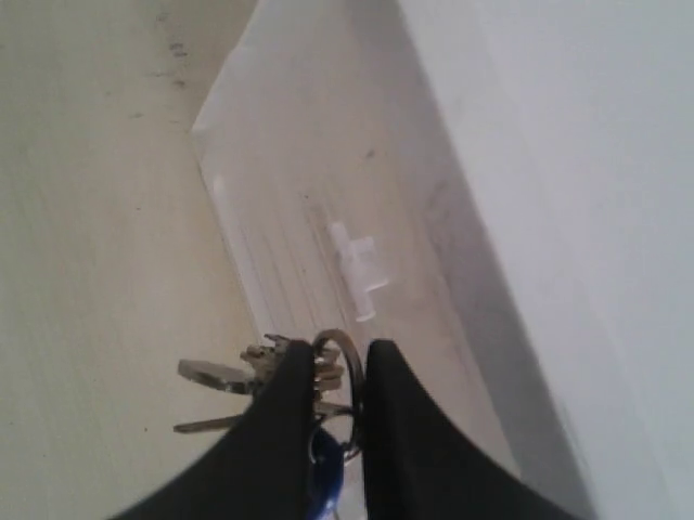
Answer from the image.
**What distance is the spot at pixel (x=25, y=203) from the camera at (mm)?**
281 mm

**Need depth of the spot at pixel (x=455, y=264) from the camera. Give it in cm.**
11.0 cm

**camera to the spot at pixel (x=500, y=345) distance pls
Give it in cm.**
10.4 cm

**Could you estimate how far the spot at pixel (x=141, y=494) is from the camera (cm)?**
27.1 cm

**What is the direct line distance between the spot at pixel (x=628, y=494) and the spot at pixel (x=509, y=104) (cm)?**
7.8 cm

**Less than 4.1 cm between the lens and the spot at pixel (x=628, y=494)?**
no

